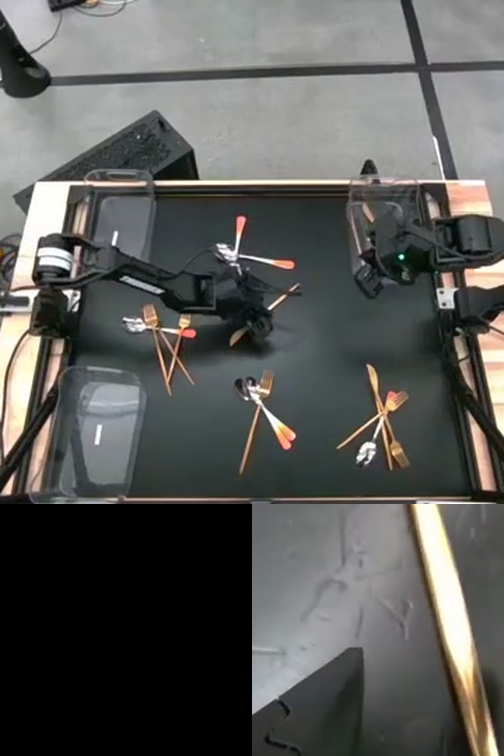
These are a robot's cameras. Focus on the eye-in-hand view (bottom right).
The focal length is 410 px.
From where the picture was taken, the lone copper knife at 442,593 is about 12.0 cm away.
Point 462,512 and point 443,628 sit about 4.1 cm from each other.
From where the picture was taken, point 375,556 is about 12.3 cm away.
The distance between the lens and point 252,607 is 11.5 cm.
